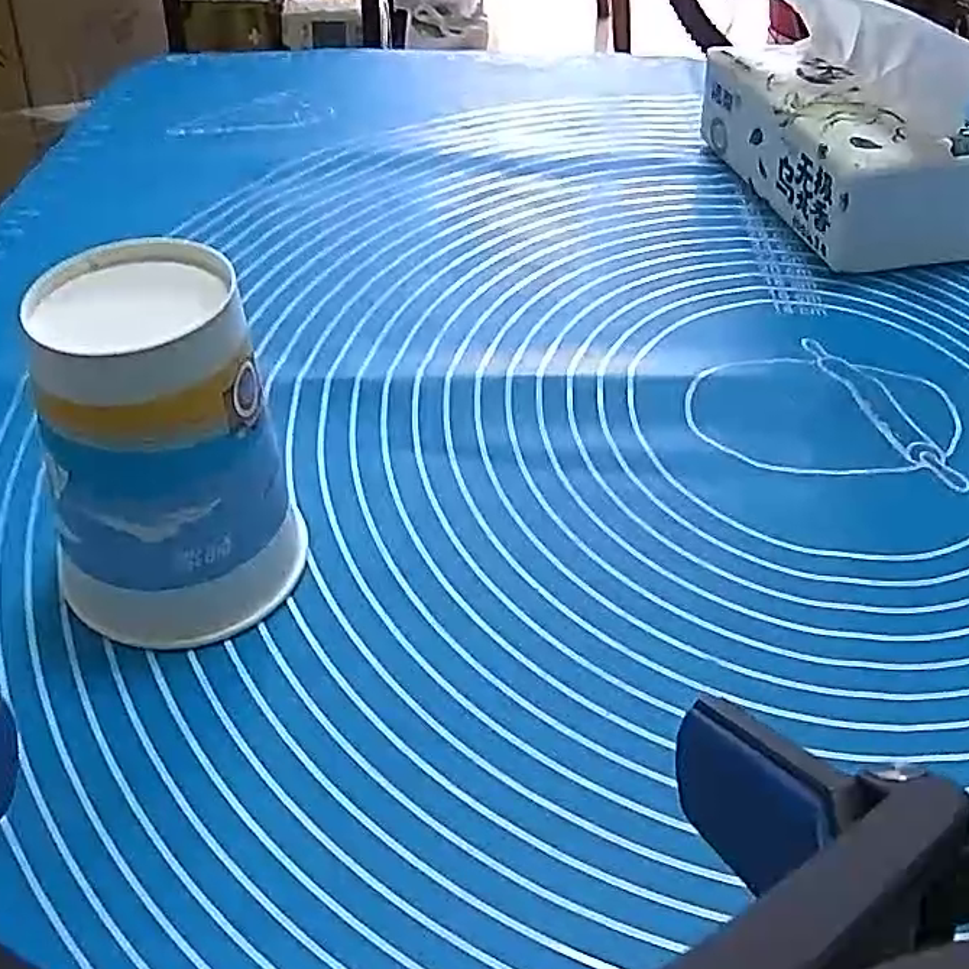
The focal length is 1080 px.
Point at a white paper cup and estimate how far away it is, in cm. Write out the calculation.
Location: (178, 525)
Endpoints: (134, 240), (195, 645)
Size in the image = √((195 − 134)² + (645 − 240)²) = 410 px
Real size ≈ 10.0 cm
Depth = focal length × real size / size in the image = 1080 × 10.0 / 410 = 26.3 cm
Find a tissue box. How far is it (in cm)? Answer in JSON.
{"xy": [877, 198], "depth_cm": 36.2}
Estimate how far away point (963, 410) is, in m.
0.318
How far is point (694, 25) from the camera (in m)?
1.696
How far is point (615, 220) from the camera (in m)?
0.425
